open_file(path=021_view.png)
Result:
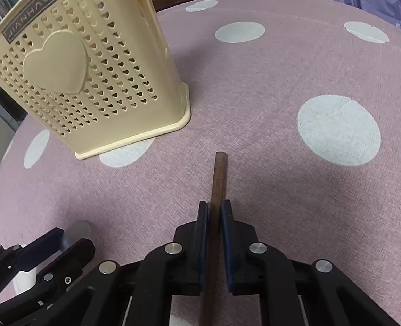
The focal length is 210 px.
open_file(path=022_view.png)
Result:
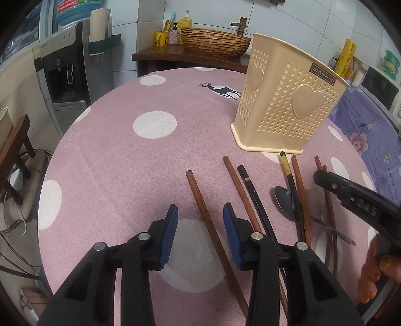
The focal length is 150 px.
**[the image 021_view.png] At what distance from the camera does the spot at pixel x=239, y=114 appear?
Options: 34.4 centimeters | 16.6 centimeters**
16.6 centimeters

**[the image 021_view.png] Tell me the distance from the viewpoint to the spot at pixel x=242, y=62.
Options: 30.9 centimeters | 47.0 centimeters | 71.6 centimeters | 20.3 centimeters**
20.3 centimeters

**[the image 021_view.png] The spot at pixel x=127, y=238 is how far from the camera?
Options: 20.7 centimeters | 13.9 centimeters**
13.9 centimeters

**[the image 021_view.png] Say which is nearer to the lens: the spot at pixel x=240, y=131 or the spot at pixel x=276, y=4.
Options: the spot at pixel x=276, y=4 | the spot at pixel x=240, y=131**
the spot at pixel x=240, y=131

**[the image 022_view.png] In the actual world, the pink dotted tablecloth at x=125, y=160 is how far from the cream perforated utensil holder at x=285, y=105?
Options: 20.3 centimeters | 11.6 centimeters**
20.3 centimeters

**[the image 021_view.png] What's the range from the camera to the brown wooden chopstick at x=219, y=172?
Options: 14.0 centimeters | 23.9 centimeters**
14.0 centimeters

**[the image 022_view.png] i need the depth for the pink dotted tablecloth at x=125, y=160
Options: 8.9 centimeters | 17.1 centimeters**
17.1 centimeters

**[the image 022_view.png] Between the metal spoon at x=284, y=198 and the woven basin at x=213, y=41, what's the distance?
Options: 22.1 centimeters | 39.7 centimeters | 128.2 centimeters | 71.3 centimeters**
71.3 centimeters

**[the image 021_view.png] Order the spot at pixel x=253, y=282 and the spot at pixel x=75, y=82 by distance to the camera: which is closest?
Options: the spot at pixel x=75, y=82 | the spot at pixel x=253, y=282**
the spot at pixel x=253, y=282

